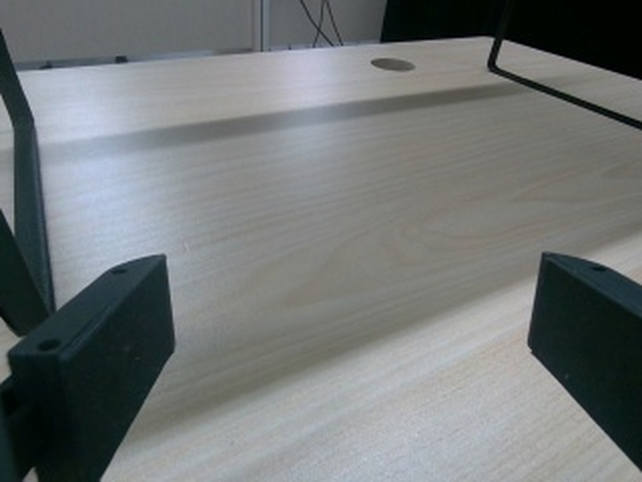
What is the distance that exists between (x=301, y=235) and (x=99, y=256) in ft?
0.407

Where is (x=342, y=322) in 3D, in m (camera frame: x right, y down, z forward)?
(0.011, 0.043, 0.230)

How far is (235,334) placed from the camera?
8.80 inches

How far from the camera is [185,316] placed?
0.747 ft

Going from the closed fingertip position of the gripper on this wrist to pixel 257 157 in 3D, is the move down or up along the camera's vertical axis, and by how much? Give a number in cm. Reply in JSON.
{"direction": "up", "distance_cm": 7.8}

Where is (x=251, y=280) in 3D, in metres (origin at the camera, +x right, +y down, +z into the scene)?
(-0.040, 0.023, 0.254)

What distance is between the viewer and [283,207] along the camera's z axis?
0.311 m

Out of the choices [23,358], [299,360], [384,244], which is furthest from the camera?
[384,244]

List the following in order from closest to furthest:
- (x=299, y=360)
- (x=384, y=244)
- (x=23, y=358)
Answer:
(x=23, y=358) < (x=299, y=360) < (x=384, y=244)

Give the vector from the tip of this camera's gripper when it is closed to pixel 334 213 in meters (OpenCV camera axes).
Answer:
(0.001, -0.027, 0.197)

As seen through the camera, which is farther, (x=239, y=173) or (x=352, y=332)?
(x=239, y=173)

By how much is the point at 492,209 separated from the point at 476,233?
3.9 cm

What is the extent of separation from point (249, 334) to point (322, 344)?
38 millimetres

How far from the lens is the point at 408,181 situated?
36.0 cm

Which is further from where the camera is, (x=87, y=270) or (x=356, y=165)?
(x=356, y=165)

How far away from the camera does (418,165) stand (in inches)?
15.10

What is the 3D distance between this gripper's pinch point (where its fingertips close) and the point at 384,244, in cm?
18.0

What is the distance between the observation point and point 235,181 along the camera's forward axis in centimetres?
33.5

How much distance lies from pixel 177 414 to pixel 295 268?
10.6cm

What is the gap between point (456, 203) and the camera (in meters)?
0.340

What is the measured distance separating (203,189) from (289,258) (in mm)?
98

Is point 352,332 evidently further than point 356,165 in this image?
No

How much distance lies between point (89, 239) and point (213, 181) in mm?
99

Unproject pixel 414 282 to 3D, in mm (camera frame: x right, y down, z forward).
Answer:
(56, 25, 265)

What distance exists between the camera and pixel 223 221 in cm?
29.2

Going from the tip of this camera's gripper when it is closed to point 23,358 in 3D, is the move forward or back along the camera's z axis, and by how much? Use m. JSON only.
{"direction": "back", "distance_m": 0.054}

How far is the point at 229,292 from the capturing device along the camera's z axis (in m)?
0.246
